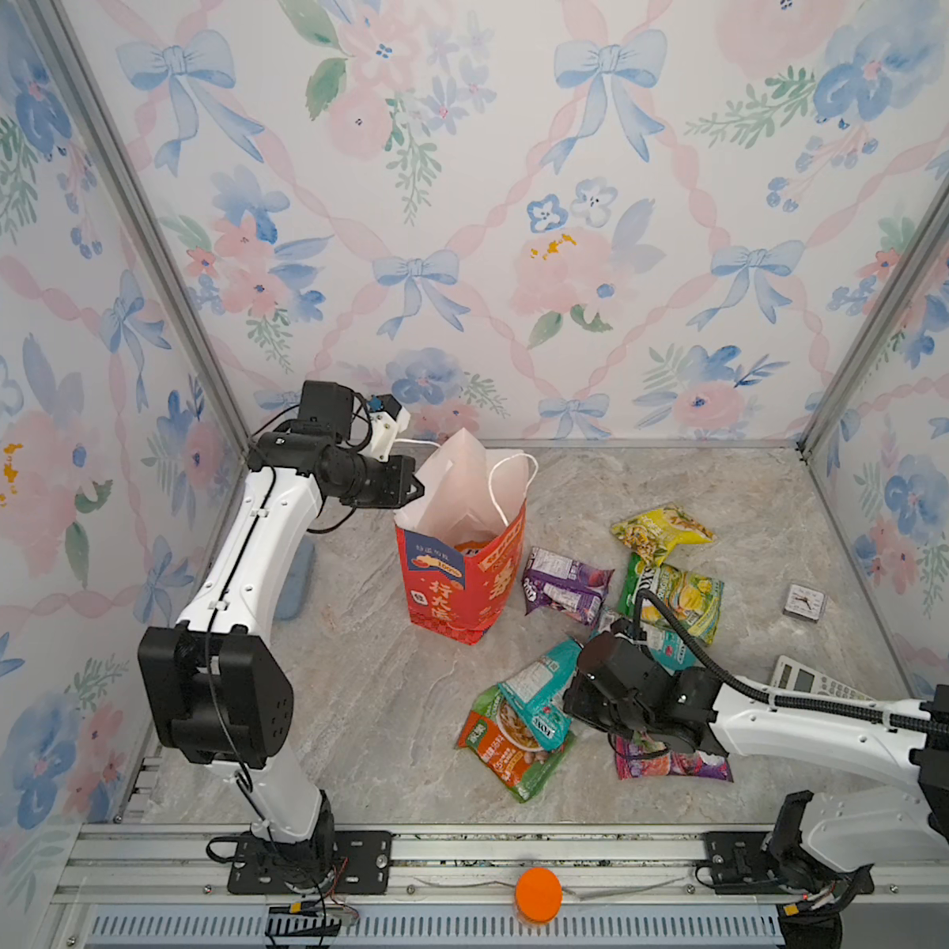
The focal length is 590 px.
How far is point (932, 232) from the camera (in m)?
0.892
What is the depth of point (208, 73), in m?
0.769
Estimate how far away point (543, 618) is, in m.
0.983
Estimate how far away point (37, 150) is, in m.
0.706
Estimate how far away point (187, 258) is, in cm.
95.4
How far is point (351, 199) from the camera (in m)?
0.900
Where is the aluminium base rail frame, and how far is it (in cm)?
(452, 885), 74.2 cm
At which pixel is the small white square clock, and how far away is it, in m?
(802, 603), 0.972 m
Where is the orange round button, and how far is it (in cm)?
(538, 894), 65.9 cm
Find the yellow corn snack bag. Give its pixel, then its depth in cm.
(653, 535), 104.3 cm
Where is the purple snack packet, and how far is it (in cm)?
(569, 587), 97.1 cm
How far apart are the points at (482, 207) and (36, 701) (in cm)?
89.2
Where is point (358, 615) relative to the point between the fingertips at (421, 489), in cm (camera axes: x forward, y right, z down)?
14.3, -12.2, 20.6
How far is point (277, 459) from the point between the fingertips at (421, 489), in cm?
28.2
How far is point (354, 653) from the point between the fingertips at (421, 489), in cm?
29.9
